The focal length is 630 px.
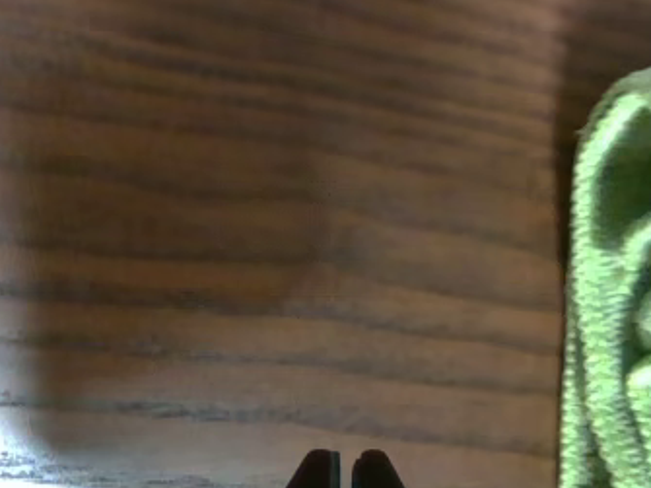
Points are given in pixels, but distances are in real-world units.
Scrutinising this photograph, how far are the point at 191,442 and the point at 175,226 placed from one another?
4.2 cm

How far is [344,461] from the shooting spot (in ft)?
0.429

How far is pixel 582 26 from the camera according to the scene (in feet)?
0.438

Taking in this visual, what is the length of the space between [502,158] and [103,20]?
8.1cm

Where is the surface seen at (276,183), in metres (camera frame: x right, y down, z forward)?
(-0.009, -0.011, 0.119)

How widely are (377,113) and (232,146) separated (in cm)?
2.9

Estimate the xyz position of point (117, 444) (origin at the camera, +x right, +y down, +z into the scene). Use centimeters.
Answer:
(-3.9, 3.7, 11.7)

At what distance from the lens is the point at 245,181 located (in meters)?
0.118

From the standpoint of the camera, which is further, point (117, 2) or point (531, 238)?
point (531, 238)

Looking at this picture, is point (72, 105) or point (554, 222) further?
point (554, 222)

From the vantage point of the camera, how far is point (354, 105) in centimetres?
12.2

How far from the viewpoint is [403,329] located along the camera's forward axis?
0.130 m

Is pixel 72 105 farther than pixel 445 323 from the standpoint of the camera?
No

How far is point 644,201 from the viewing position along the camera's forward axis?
0.116m

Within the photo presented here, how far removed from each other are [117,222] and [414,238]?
2.26 inches

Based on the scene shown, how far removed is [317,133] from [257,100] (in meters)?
0.013

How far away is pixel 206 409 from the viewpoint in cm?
12.1

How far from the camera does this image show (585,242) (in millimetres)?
120

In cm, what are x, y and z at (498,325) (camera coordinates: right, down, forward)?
(3.8, 1.8, 13.7)

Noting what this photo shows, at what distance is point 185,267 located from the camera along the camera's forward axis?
117 mm

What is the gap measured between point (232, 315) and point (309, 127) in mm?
39
